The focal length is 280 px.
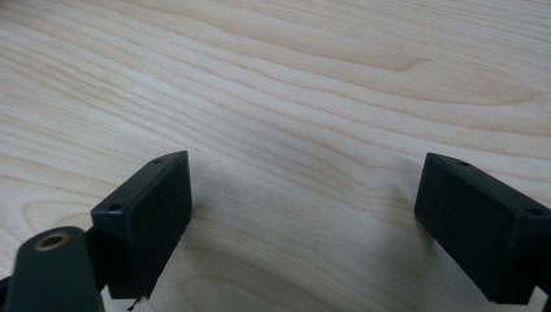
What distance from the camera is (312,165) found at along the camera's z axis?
0.11 metres

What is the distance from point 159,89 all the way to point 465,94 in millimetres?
137

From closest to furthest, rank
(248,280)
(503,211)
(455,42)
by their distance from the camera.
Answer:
(503,211) → (248,280) → (455,42)

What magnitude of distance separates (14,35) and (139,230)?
0.15 meters

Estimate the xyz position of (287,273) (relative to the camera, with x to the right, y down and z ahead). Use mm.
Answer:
(4, 39, 92)

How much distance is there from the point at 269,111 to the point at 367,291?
7.7 centimetres

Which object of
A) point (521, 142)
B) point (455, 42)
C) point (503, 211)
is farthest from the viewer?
point (455, 42)

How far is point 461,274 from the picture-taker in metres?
0.09

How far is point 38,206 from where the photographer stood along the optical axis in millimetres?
103

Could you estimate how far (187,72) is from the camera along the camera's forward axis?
132mm

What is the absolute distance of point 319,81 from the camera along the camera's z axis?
12.9 cm

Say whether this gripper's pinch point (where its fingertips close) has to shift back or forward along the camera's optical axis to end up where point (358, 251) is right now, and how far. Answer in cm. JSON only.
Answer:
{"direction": "back", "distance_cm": 1.7}

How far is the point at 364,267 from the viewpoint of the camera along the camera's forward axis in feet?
0.30

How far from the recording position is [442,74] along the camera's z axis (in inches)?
5.13

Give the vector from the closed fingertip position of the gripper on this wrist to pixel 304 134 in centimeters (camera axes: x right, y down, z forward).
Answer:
(0.3, -1.5, 0.3)

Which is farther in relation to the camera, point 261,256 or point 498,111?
point 498,111

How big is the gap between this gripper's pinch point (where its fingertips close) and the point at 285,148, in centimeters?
1.0

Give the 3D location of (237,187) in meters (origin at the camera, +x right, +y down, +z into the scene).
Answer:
(-0.014, 0.012, 0.106)

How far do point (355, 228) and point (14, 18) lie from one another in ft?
0.66

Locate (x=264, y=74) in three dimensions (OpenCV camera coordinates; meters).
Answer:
(-0.005, -0.037, 0.130)

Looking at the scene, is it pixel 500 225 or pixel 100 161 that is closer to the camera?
pixel 500 225

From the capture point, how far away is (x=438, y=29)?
0.473ft

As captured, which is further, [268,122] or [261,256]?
[268,122]

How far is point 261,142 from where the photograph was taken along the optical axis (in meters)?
0.11

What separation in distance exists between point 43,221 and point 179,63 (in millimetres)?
85

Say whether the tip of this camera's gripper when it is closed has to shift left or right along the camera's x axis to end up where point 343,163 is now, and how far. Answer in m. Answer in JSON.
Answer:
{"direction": "right", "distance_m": 0.018}

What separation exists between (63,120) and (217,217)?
82 mm
